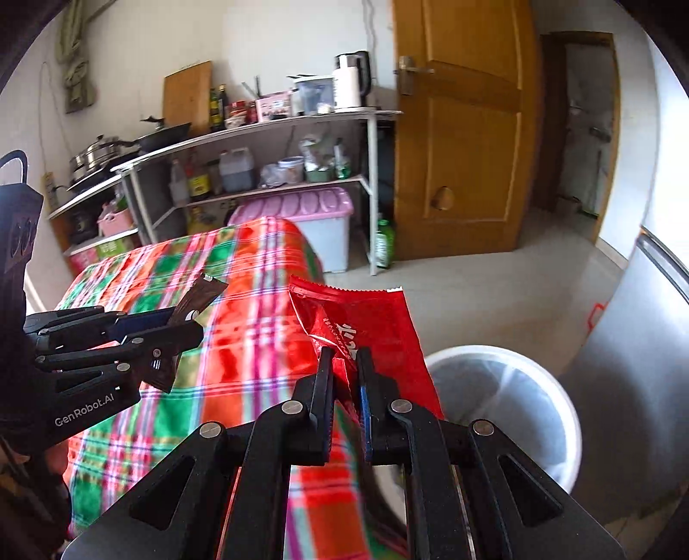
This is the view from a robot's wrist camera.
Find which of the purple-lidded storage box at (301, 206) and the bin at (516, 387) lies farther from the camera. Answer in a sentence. The purple-lidded storage box is the more distant one.
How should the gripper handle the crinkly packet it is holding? Keep a gentle but steady grip so the packet doesn't slip or tear.
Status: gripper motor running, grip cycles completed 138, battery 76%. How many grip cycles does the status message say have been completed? The status message says 138 grip cycles have been completed.
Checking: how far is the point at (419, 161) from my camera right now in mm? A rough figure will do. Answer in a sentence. It's about 1033 mm away.
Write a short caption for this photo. Robot gripper holding a red packet in a home kitchen
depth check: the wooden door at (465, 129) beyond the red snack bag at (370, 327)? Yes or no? Yes
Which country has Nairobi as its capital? Kenya
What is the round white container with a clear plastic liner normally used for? It is normally used for collecting rubbish.
